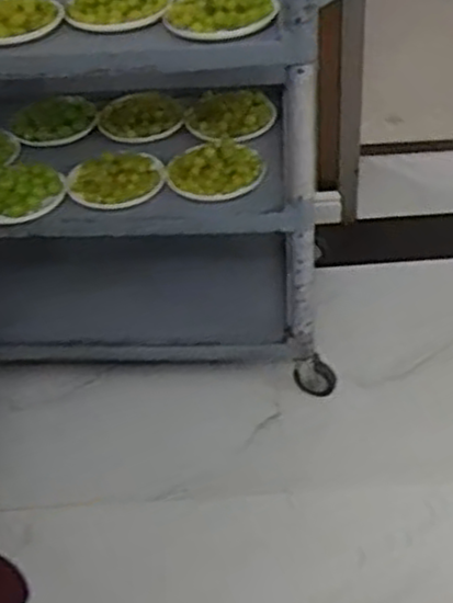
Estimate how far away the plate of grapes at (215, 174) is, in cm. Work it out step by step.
Endpoints: (166, 181), (265, 164)
Real size ≈ 20.0 cm
Size in pixels = √((265 - 166)² + (181 - 164)²) = 100 px
Focal length ≈ 830 px
Depth = focal length × real size / size in pixels = 830 × 20.0 / 100 = 166.0 cm
